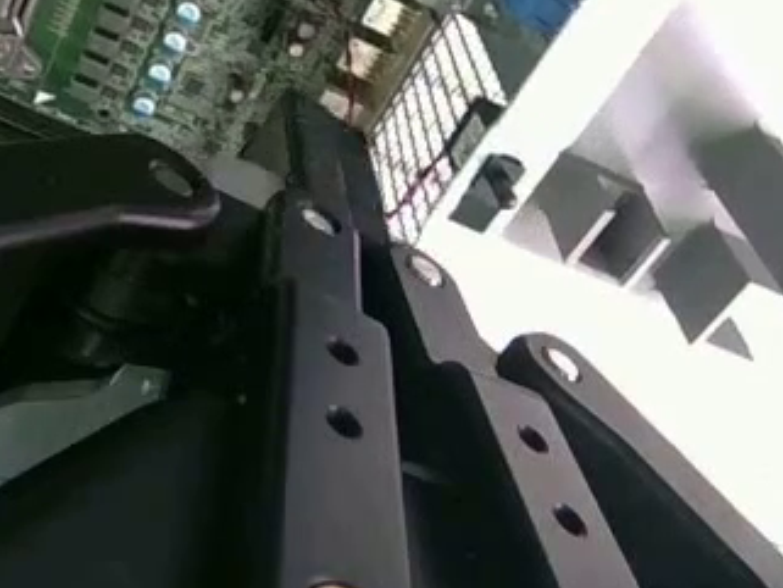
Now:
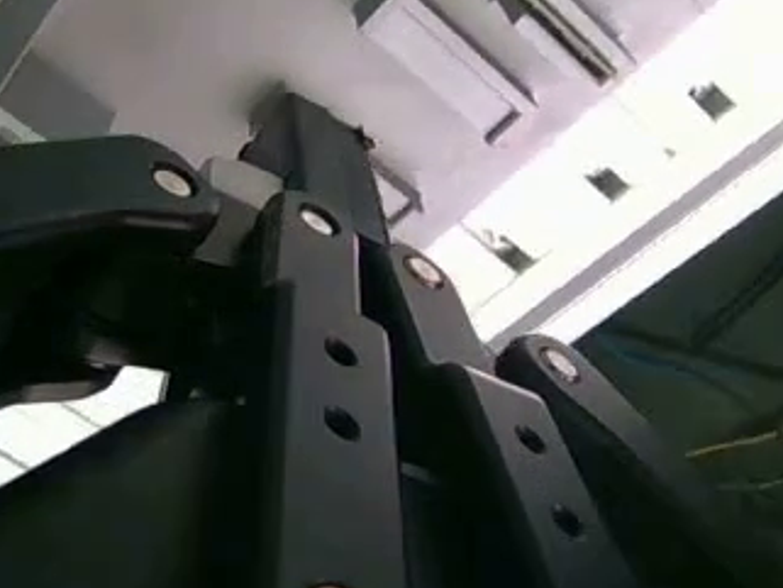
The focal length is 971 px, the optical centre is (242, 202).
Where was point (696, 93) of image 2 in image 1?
out of view
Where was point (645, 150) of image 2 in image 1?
out of view
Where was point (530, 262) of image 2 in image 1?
out of view
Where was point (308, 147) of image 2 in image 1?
on the gripper
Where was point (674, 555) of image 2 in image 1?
on the gripper
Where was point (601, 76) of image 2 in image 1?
out of view
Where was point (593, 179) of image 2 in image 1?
out of view
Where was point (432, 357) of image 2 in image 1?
on the gripper
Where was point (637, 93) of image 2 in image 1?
out of view
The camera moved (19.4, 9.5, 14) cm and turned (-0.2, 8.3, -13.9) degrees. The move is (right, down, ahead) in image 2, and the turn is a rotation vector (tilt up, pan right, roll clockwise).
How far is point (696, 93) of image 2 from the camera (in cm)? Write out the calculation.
Match in image 1: out of view, so can't triangulate
Estimated depth ≈ 29.8 cm
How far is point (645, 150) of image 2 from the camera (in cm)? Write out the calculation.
Match in image 1: out of view, so can't triangulate
Estimated depth ≈ 30.6 cm
